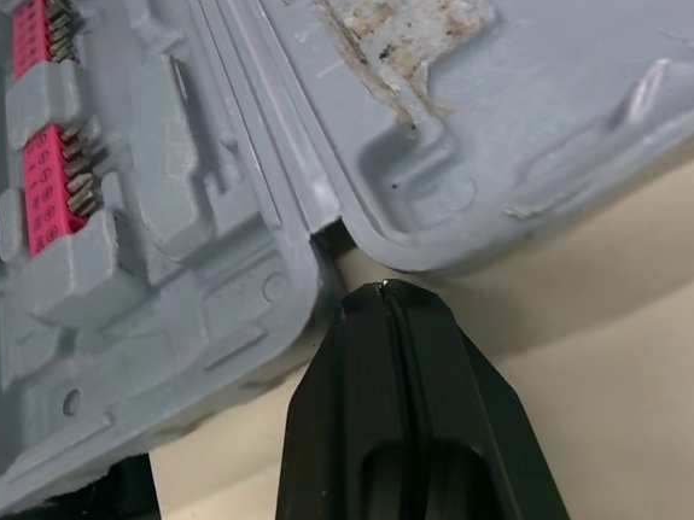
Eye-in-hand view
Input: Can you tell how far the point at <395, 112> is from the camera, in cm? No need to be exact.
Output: 10 centimetres
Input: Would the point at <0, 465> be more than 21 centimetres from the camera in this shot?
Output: no
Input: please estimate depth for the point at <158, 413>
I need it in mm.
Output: 93 millimetres
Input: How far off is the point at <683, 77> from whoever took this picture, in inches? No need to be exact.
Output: 3 inches
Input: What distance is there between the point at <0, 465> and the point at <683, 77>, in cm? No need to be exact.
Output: 17 centimetres
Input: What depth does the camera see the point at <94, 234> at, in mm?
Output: 125 millimetres
